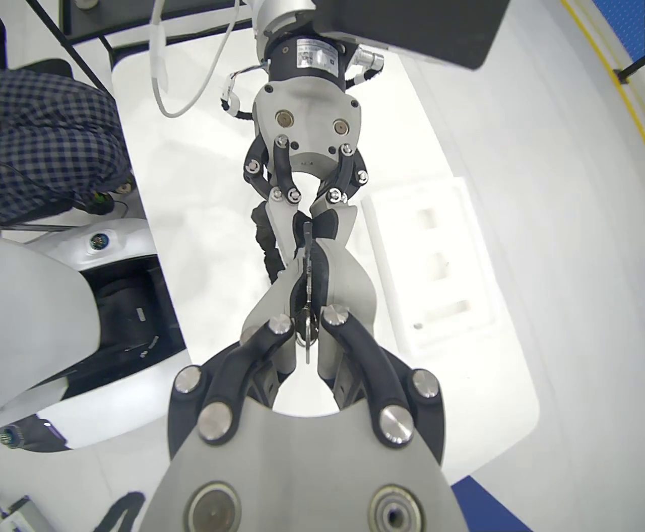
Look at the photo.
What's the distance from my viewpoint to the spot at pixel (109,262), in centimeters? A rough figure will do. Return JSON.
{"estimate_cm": 63}
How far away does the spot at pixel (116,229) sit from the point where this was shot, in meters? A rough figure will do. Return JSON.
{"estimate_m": 0.64}
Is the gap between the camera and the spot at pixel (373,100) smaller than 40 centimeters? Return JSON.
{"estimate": false}
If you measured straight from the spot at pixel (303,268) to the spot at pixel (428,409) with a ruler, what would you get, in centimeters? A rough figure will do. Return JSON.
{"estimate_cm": 8}
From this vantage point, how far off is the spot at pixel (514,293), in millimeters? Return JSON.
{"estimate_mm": 1167}
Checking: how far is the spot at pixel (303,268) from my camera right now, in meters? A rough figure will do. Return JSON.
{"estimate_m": 0.12}
